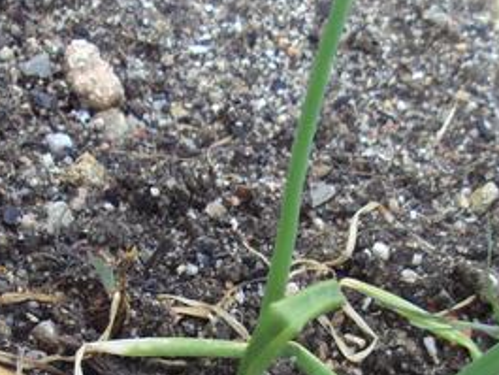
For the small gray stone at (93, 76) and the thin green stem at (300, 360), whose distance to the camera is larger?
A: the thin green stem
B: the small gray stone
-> B: the small gray stone
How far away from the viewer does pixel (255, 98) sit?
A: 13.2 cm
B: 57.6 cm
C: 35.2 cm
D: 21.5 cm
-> B: 57.6 cm
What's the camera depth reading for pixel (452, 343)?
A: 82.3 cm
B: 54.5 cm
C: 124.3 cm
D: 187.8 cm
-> B: 54.5 cm
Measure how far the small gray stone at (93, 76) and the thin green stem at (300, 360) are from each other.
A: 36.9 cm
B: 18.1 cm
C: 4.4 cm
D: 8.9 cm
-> B: 18.1 cm
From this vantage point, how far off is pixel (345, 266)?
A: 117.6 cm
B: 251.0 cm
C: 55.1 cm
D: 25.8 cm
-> C: 55.1 cm
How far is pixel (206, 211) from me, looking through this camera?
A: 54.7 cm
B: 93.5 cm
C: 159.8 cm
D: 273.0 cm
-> A: 54.7 cm
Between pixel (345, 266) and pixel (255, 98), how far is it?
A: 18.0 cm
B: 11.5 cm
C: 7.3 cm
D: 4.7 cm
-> C: 7.3 cm
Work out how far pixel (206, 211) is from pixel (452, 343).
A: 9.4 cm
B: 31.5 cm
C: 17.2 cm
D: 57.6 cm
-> A: 9.4 cm
